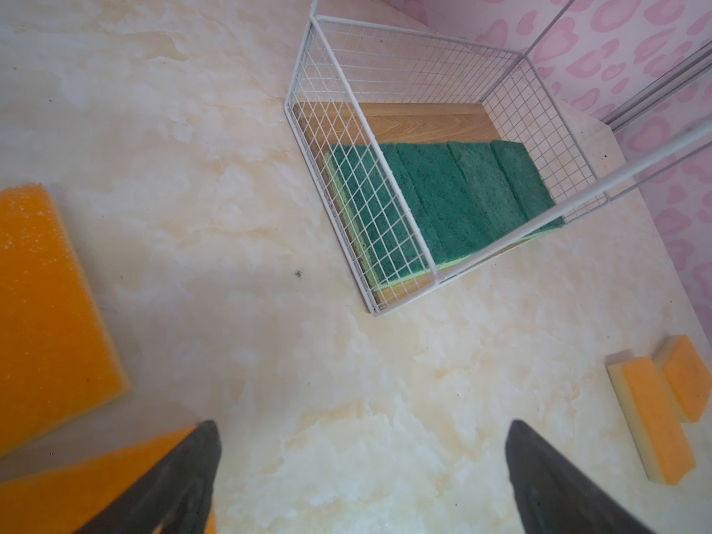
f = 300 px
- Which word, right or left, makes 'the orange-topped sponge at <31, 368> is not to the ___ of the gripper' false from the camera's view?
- left
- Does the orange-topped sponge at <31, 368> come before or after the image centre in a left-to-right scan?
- before
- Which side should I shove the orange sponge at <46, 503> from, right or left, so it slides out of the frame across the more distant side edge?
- left
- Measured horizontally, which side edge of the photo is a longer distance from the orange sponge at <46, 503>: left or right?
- right
